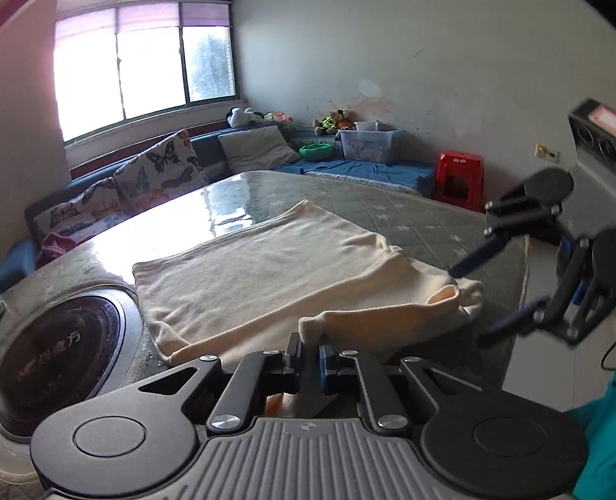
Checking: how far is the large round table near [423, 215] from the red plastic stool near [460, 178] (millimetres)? 1558 mm
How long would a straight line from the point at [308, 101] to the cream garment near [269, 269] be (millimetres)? 2602 mm
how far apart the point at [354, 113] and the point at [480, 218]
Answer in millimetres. 2161 mm
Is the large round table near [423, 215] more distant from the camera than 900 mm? no
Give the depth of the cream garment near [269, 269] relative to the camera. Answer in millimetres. 315 mm
